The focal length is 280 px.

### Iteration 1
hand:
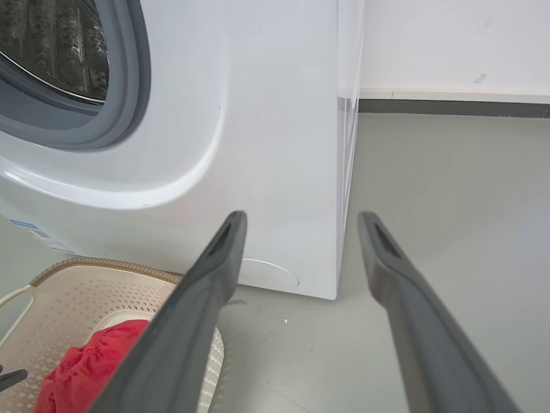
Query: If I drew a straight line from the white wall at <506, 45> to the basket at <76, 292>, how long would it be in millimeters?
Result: 1012 mm
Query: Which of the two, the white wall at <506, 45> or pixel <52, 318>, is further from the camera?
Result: the white wall at <506, 45>
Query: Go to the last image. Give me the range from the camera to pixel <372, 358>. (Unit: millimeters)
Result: 423 mm

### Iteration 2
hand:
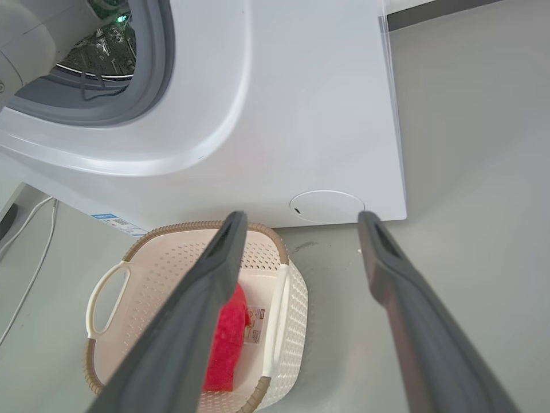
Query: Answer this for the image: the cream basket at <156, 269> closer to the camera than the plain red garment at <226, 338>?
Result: no
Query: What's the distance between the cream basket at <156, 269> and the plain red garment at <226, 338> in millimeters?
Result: 192 mm

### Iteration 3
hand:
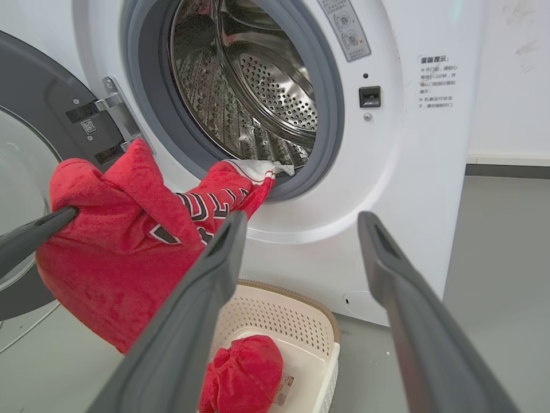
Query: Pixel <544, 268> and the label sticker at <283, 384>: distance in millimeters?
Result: 625 mm
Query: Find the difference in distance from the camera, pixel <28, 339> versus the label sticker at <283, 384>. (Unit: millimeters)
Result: 284 mm
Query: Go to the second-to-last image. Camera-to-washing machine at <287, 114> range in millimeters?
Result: 276 mm
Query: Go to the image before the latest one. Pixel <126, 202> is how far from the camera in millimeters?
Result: 518 mm

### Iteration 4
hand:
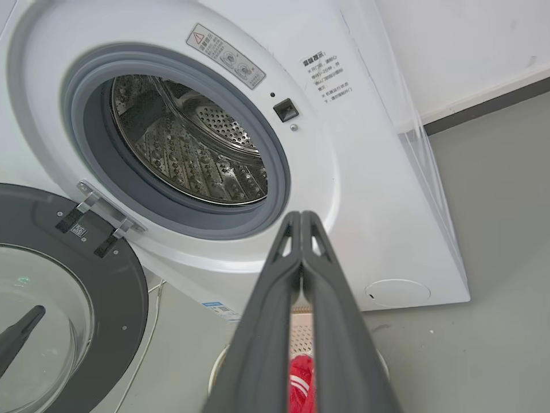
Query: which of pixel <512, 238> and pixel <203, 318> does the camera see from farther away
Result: pixel <203, 318>
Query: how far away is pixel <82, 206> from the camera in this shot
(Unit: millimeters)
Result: 517 mm
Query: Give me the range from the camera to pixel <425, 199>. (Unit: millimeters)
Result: 338 mm
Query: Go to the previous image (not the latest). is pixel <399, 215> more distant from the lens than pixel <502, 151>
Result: no
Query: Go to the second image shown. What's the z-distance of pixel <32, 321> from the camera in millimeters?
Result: 779 mm
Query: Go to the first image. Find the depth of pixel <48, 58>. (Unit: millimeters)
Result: 501 mm
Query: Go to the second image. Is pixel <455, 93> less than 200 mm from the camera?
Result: no
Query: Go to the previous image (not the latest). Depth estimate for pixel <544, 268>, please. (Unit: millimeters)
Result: 567 mm
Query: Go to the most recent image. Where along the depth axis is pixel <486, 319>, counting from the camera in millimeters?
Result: 465 mm
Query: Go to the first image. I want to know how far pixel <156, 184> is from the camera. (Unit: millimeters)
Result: 345 mm
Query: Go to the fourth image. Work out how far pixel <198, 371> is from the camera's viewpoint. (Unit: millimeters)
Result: 815 mm
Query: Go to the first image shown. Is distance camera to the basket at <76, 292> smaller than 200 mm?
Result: no
